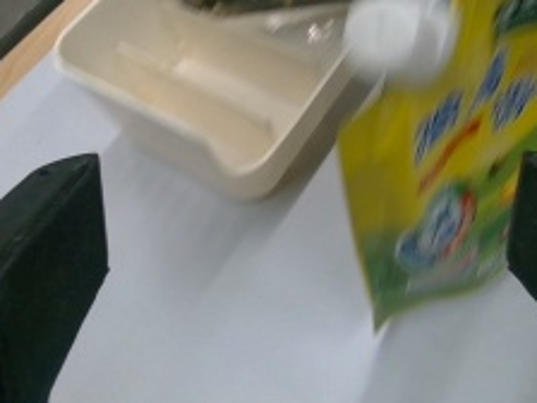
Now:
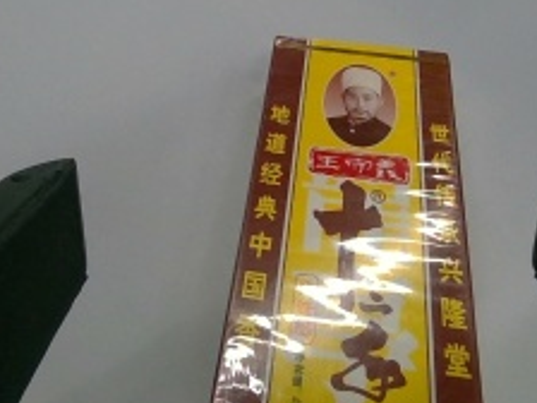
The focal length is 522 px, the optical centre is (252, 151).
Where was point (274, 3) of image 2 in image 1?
[163, 394]
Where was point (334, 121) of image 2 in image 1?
out of view
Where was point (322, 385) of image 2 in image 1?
out of view
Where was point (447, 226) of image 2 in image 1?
out of view
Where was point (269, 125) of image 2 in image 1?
out of view
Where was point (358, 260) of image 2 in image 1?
out of view
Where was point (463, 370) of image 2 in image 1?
out of view
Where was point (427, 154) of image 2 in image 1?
out of view
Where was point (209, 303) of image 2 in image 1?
out of view
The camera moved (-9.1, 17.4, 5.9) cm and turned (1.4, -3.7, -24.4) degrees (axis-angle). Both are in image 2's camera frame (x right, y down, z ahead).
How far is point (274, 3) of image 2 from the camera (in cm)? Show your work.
Match in image 1: (163, 394)
Lens distortion: small
With the camera's turn undone = (163, 394) rotated by (-1.4, 3.7, 24.4) degrees = (101, 354)
Shift in y = 354 - 3 = 351 px
Pixels from centre = 354 - 151 = 203 px
Depth = (focal length × move down - pixels from centre × move ahead) / shift = (522 × 17.4 - 203 × 5.9) / 351 = (9082.8 - 1197.7) / 351 = 7885.1 / 351 = 22.5 cm
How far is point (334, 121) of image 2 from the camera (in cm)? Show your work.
Match in image 1: out of view, so can't triangulate
Estimated depth ≈ 15.5 cm
